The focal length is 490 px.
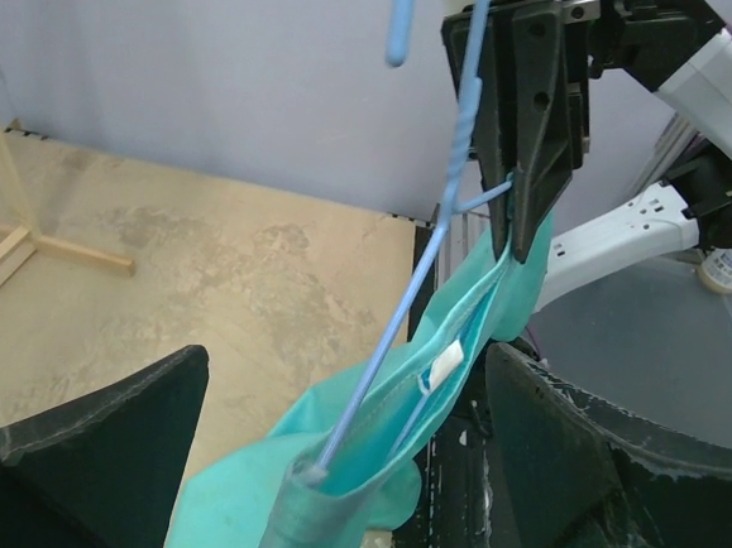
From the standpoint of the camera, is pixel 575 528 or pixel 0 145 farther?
pixel 0 145

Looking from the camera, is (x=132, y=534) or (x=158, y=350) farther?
(x=158, y=350)

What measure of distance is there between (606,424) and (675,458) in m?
0.021

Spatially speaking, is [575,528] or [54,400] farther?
[54,400]

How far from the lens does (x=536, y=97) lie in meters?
0.249

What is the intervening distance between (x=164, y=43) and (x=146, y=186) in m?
0.215

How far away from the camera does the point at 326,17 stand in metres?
0.662

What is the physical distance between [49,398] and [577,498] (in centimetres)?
59.2

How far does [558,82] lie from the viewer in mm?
252

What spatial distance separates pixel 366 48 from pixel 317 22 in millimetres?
74

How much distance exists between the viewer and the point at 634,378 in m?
0.689

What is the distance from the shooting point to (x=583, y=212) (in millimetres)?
829

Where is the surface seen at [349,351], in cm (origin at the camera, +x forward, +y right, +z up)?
(64.2, -2.1, -10.1)

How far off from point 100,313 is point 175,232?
0.544ft

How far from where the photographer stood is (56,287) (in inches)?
24.56

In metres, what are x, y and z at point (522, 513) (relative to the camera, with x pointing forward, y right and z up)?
(0.112, 0.036, -0.055)

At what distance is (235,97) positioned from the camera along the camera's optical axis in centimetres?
76.6

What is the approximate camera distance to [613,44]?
0.320 m

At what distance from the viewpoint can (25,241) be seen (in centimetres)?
63.3

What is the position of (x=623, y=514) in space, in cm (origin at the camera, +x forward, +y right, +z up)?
(6.8, 3.6, -3.4)

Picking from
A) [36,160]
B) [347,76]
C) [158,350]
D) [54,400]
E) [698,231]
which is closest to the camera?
[698,231]

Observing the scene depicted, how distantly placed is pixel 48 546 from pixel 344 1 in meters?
0.698

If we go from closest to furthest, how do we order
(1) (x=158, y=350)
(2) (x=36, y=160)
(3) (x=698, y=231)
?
(3) (x=698, y=231), (1) (x=158, y=350), (2) (x=36, y=160)
